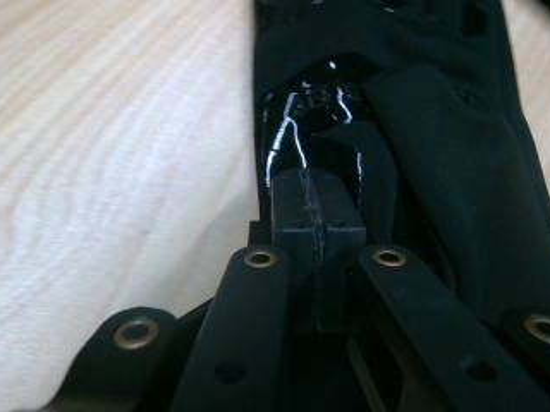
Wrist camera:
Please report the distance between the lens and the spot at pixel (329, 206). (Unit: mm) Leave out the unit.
93
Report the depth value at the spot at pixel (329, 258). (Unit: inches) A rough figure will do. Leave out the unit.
3
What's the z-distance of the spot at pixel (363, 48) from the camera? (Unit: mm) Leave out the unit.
140
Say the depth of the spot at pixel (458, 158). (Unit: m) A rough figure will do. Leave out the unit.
0.13
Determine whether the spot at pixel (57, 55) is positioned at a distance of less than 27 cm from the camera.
Yes
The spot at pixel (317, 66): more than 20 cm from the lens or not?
No
